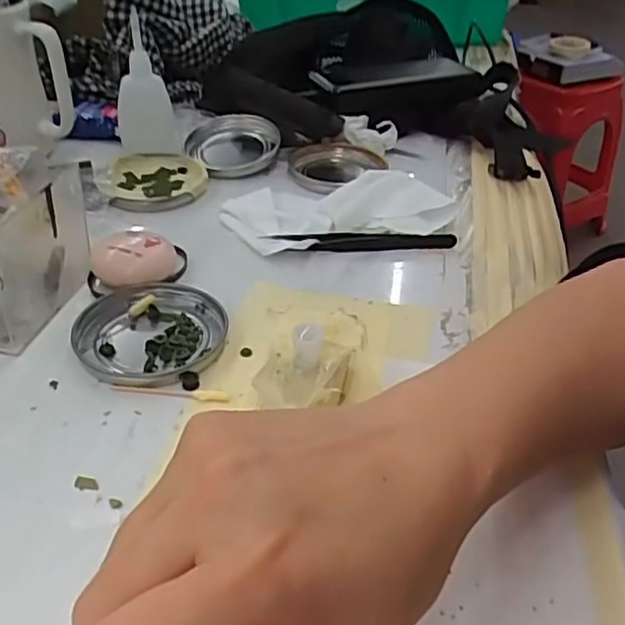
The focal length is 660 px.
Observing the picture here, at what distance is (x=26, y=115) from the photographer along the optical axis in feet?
1.63

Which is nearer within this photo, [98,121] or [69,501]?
[69,501]

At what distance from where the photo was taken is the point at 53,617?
0.755 ft

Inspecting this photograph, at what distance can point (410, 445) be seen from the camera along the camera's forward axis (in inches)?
7.70

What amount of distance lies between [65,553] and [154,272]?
0.598 feet

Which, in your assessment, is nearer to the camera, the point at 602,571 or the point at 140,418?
the point at 602,571

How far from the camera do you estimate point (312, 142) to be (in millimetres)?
566

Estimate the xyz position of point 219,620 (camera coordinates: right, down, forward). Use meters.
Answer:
(-0.020, 0.066, 0.140)

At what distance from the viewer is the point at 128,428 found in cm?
30.6

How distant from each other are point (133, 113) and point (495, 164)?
0.29 metres

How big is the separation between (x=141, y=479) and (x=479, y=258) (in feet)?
0.85

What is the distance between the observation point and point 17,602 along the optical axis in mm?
235

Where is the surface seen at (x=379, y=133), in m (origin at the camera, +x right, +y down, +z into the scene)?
(0.058, -0.155, 0.571)

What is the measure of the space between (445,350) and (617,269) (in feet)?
0.31

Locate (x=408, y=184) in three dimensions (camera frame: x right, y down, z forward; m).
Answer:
(0.070, -0.094, 0.484)

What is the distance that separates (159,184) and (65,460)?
26.8 cm

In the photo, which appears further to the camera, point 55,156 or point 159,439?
point 55,156

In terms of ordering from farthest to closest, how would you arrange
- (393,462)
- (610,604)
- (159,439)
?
(159,439), (610,604), (393,462)

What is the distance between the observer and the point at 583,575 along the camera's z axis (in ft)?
0.85

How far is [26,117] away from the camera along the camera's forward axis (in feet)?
1.63

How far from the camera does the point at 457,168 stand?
22.08 inches

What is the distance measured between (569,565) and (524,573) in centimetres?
2.1

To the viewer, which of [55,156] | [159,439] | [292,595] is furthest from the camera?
[55,156]
